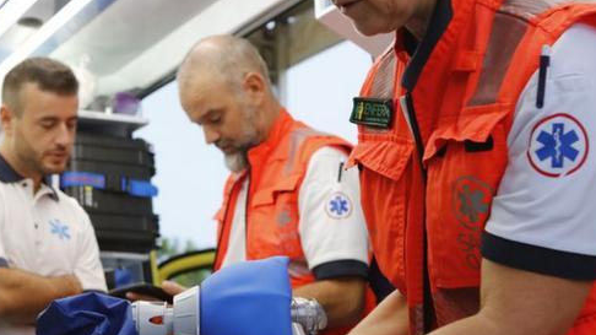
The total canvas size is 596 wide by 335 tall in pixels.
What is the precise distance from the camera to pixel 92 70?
6426 mm

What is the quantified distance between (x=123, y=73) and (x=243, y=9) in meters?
1.38

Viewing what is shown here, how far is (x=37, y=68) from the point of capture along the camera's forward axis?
11.0 ft

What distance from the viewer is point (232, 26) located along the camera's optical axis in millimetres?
5452

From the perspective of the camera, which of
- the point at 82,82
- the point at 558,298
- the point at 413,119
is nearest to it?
the point at 558,298

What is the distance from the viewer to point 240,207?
10.1ft

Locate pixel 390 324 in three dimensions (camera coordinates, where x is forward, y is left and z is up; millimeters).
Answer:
(1624, -140, -238)

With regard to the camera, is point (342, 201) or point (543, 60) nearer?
point (543, 60)

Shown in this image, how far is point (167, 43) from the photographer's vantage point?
6.08 metres

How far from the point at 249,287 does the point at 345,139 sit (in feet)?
5.48

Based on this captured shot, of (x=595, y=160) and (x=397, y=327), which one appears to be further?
(x=397, y=327)

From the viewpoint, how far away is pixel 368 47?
3210mm

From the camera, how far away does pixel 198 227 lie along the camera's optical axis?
5802 mm

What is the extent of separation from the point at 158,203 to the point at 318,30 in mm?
1206

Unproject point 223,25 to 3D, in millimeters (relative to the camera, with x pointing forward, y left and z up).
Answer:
(5548, 387, 741)

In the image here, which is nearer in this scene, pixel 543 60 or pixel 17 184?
pixel 543 60

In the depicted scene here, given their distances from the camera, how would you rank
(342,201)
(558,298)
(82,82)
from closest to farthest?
(558,298)
(342,201)
(82,82)

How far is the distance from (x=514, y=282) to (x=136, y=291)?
123cm

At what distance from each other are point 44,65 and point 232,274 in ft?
7.09

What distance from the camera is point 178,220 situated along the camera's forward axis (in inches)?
226

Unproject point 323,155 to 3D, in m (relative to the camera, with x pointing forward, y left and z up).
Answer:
(2.83, -0.07, 0.03)

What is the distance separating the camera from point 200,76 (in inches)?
125

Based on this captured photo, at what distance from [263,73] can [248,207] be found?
1.55ft
